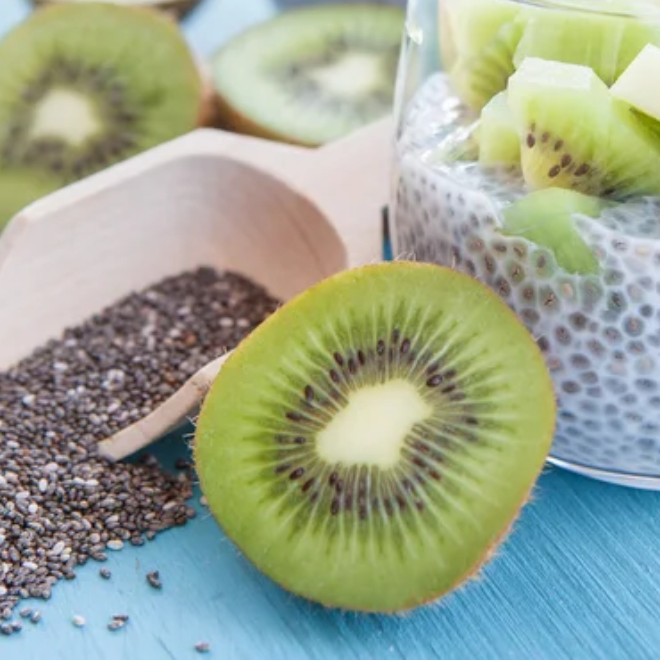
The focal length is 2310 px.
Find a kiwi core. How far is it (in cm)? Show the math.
Pixel: (373, 425)
Edge pixels: (325, 459), (418, 395)
Size in pixels = √((418 − 325)² + (459 − 395)²) = 113 px
True size ≈ 1.6 cm
Distance = focal length × true size ÷ size in pixels = 2310 × 1.6 ÷ 113 = 32.7 cm
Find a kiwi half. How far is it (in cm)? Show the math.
Pixel: (377, 437)
Edge pixels: (245, 552), (512, 316)
Size in pixels = √((512 − 245)² + (552 − 316)²) = 356 px
True size ≈ 5.0 cm
Distance = focal length × true size ÷ size in pixels = 2310 × 5.0 ÷ 356 = 32.4 cm
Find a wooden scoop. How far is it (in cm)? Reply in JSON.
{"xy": [173, 236], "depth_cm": 40.4}
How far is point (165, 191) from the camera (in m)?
0.402
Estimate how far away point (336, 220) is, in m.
0.391
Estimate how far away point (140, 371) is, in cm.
37.4
